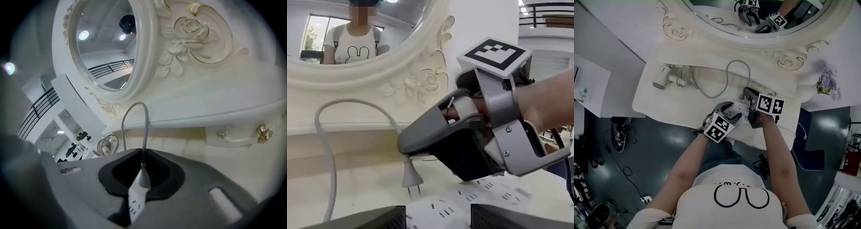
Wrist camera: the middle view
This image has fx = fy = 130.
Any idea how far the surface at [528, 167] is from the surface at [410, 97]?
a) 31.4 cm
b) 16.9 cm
a
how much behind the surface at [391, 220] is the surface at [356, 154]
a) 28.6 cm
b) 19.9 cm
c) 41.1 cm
b
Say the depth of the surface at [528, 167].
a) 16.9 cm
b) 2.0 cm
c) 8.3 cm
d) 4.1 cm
c
